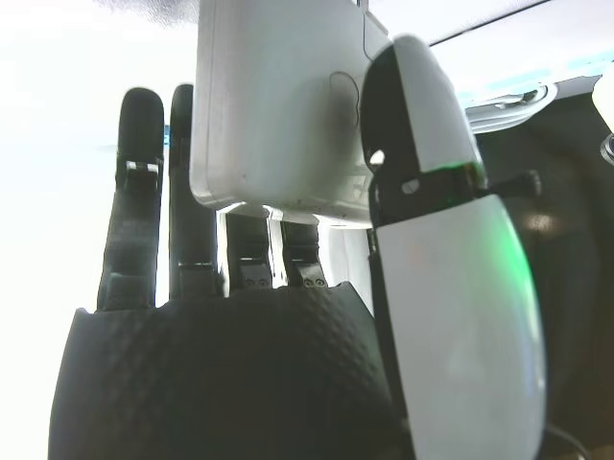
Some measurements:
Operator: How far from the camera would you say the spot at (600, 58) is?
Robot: About 15.9 cm from the camera.
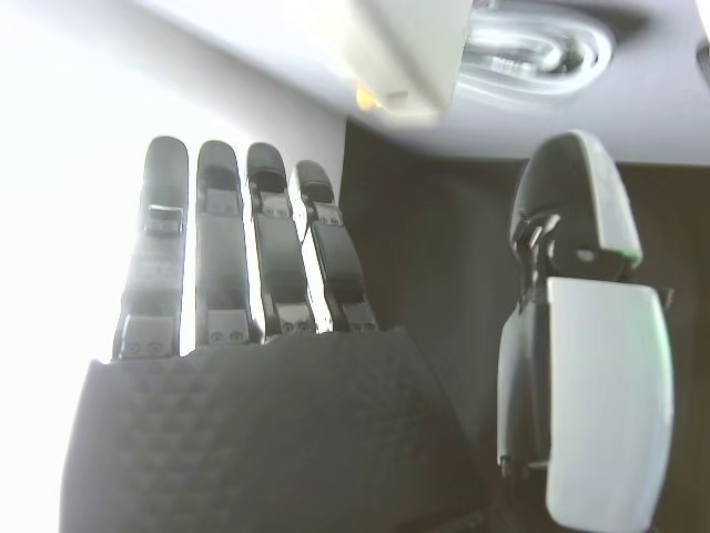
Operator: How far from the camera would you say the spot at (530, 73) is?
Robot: About 24.9 cm from the camera.
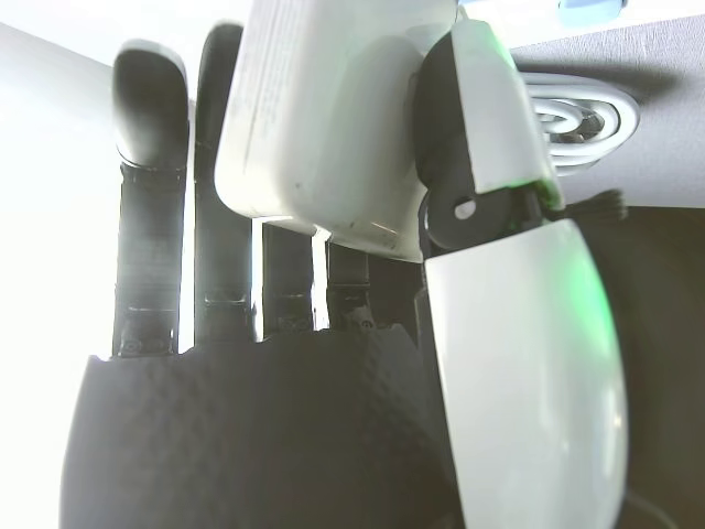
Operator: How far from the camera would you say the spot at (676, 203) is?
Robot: About 42.9 cm from the camera.
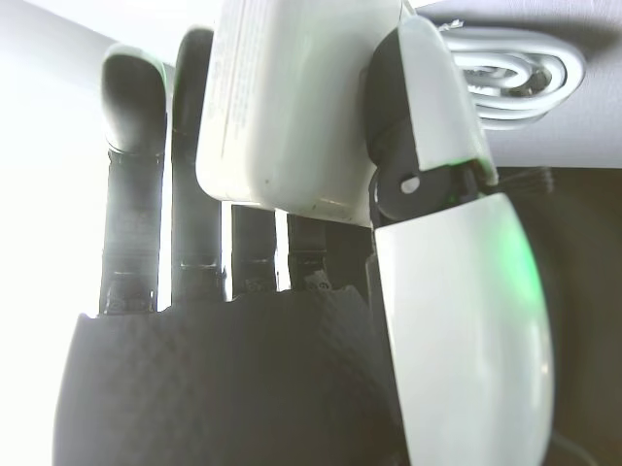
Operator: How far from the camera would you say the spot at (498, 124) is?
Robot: About 22.4 cm from the camera.
